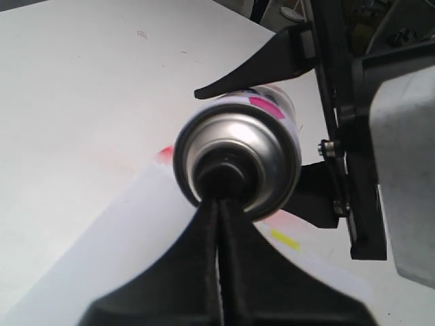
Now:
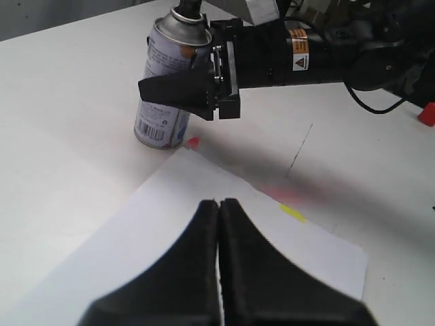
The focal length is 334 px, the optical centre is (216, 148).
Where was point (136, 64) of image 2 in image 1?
[99, 58]
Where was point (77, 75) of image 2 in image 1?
[25, 72]
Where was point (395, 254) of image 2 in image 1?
[398, 281]
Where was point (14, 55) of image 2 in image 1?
out of view
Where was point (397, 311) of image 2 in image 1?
out of view
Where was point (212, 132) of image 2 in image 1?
hidden
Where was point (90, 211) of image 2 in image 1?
[31, 254]
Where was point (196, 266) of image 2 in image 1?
on the gripper
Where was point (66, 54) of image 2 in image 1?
[14, 46]
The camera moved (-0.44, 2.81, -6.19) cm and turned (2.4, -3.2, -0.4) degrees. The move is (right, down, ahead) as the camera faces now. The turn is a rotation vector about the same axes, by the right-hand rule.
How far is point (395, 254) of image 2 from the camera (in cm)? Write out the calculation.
Match in image 1: (398, 281)
Lens distortion: small
Without the rotation = (398, 281) rotated by (-2.4, 3.2, 0.4) degrees = (426, 304)
Parallax in y = 304 - 254 = 50 px
Pixels from centre = 304 - 148 = 156 px
Depth = (focal length * move down - pixels from centre * move ahead) / parallax = (334 * 2.81 - 156 * (-6.19)) / 50 = (938.54 - (-965.64)) / 50 = 1904.18 / 50 = 38.1 cm
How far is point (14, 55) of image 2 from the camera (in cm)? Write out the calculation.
Match in image 1: out of view, so can't triangulate
Estimated depth ≈ 45.6 cm
